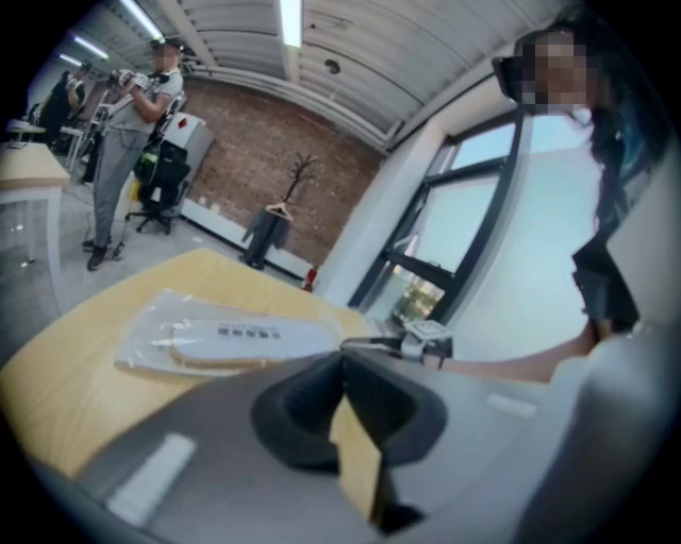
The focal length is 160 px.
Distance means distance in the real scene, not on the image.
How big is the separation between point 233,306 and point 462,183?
1.63 metres

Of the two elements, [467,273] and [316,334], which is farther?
[467,273]

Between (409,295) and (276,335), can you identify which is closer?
(276,335)

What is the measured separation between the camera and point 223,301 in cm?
28.4

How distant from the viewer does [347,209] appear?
2.48 m

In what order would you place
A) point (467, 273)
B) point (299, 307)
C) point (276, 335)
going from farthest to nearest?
point (467, 273)
point (299, 307)
point (276, 335)

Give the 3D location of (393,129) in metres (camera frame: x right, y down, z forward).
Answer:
(0.745, -2.091, 1.782)

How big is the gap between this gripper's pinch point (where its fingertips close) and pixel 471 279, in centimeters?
78.5

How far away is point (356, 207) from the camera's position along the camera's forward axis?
2.49 metres

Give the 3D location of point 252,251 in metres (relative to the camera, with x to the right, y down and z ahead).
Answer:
(-1.289, -0.323, 2.140)

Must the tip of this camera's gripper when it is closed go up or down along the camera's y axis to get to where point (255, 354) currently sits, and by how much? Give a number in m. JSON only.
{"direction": "down", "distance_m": 0.063}

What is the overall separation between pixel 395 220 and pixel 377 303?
85.9cm

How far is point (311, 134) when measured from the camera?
2045mm

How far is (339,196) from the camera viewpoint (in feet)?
7.88

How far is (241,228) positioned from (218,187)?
811 millimetres

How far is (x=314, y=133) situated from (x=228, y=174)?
153.1 centimetres

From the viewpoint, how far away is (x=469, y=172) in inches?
34.55

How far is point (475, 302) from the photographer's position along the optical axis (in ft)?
2.13

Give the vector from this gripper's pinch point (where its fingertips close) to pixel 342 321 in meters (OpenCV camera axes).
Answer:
(-0.006, 0.101, 0.389)

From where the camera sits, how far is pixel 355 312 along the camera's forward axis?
627 millimetres

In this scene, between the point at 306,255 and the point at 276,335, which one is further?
the point at 306,255

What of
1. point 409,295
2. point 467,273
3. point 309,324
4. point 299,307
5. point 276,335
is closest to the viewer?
point 276,335

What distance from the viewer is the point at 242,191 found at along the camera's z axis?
2.14 meters

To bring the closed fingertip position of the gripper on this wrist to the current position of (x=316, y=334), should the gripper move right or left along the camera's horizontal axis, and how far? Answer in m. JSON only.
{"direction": "left", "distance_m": 0.055}

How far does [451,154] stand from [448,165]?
0.16m

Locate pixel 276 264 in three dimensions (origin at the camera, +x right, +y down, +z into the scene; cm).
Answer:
(-107.8, -15.5, 252.7)

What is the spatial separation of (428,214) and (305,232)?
1785mm
